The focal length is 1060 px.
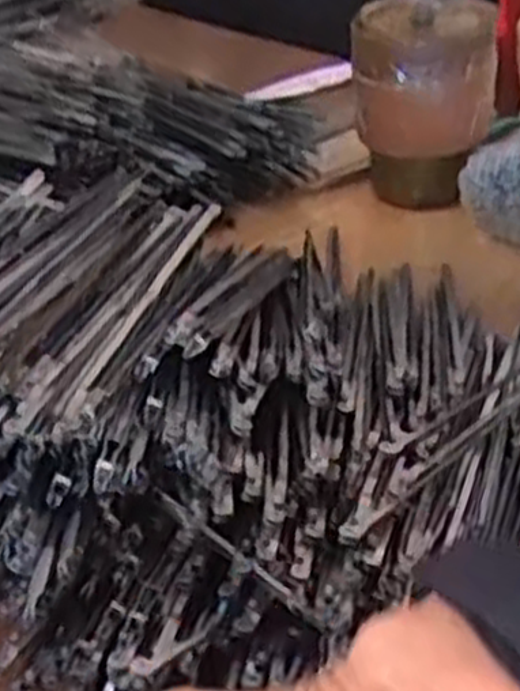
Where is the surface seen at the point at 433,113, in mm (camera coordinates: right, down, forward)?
(105, -139, 648)

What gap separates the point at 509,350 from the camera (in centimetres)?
50.8

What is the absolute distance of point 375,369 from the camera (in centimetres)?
44.1

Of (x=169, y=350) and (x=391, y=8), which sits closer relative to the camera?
(x=169, y=350)

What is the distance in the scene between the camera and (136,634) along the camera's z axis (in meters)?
0.34

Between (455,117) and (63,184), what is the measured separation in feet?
0.77

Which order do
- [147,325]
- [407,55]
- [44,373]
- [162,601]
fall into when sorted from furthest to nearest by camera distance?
[407,55], [147,325], [44,373], [162,601]

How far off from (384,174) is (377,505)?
37.8 cm

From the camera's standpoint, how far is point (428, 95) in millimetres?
639

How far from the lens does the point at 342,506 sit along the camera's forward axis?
36.0cm

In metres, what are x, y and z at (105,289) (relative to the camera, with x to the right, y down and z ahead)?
(-0.063, -0.022, 0.446)

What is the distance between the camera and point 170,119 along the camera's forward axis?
2.260 ft

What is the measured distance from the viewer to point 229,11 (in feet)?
4.60

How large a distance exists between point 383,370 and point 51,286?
0.454 ft

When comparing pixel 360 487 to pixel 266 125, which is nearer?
pixel 360 487

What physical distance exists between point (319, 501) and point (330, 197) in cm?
37.7

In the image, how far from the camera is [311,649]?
345 mm

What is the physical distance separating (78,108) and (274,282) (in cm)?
19.3

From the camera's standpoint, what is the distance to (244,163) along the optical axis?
2.250 ft

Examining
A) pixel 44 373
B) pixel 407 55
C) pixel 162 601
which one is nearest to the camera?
pixel 162 601

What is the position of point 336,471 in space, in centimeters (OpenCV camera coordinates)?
(2.6, 4.4, 36.3)

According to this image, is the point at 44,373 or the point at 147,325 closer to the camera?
the point at 44,373

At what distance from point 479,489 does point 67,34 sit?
579 millimetres
